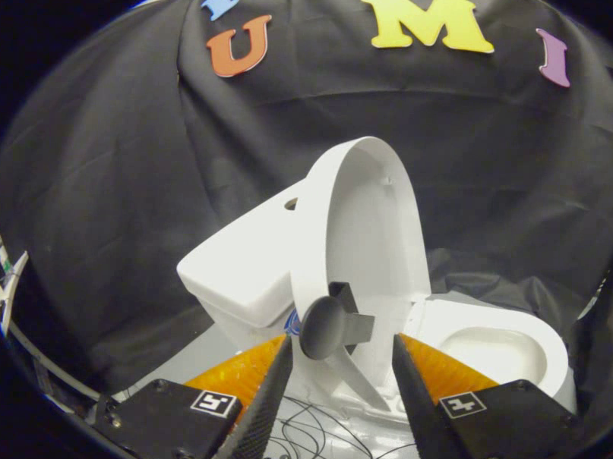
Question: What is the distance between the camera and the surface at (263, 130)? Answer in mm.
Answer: 996

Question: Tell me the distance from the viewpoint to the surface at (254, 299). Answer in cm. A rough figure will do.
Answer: 20

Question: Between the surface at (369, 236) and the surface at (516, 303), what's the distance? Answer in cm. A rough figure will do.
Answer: 101

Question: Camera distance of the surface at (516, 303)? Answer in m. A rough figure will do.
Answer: 0.75

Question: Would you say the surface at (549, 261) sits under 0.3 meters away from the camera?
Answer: nope

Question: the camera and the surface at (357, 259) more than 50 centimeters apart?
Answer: nope

